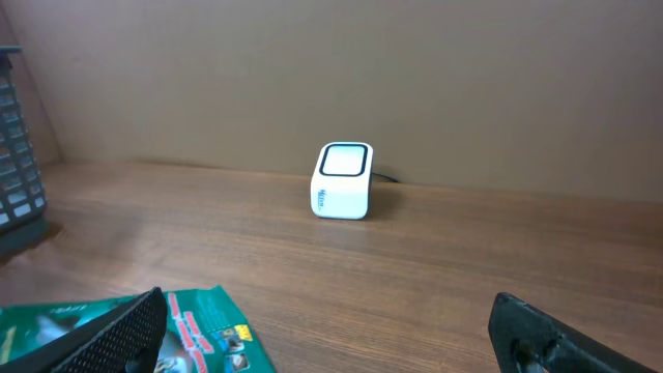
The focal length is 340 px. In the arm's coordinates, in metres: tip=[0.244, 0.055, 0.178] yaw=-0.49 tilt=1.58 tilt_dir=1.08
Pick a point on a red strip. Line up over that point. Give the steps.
Red strip: pixel (190, 319)
Going straight down, the gripper lands: below the picture
Error right in the picture ≈ -0.148 m
Error up in the picture ≈ 0.177 m
Picture right, in the arm's axes = (cos(yaw), sin(yaw)) = (cos(-0.49), sin(-0.49)) = (0.882, -0.471)
Picture up, in the arm's axes = (-sin(yaw), cos(yaw)) = (0.471, 0.882)
Move = error right × picture right + error up × picture up = -0.148 × (0.882, -0.471) + 0.177 × (0.471, 0.882) = (-0.047, 0.226) m
Goal = tip + move = (0.244, 0.055) + (-0.047, 0.226) = (0.197, 0.281) m
Length of the move = √((-0.047)² + 0.226²) = 0.231 m
Lined up already (within 0.02 m)? 0.231 ≥ 0.02, so no
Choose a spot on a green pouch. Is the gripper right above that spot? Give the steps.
Green pouch: pixel (210, 343)
Going straight down, the gripper lands: below the picture
Error right in the picture ≈ -0.118 m
Error up in the picture ≈ 0.148 m
Picture right, in the arm's axes = (cos(yaw), sin(yaw)) = (cos(-0.49), sin(-0.49)) = (0.882, -0.471)
Picture up, in the arm's axes = (-sin(yaw), cos(yaw)) = (0.471, 0.882)
Move = error right × picture right + error up × picture up = -0.118 × (0.882, -0.471) + 0.148 × (0.471, 0.882) = (-0.034, 0.186) m
Goal = tip + move = (0.244, 0.055) + (-0.034, 0.186) = (0.210, 0.241) m
Length of the move = √((-0.034)² + 0.186²) = 0.189 m
Lined up (within 0.02 m)? 0.189 ≥ 0.02, so no
